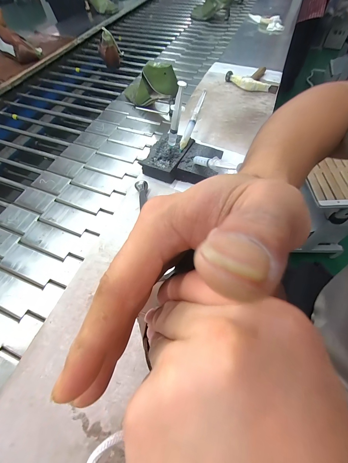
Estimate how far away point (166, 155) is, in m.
0.476
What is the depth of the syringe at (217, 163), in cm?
39.9
